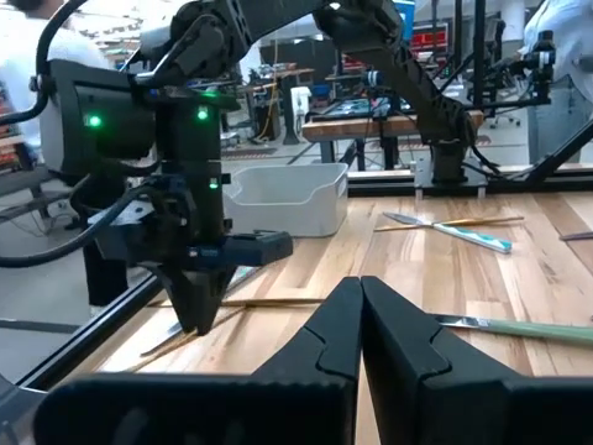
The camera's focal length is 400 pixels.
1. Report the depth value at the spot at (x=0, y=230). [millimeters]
3814 mm
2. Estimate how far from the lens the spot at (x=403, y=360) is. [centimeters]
6.5 cm
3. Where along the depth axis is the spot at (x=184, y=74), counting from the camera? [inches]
12.0 in
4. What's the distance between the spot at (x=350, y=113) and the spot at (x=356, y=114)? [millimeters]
61 mm
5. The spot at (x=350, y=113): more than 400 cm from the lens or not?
no
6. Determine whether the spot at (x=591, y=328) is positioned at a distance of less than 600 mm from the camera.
yes
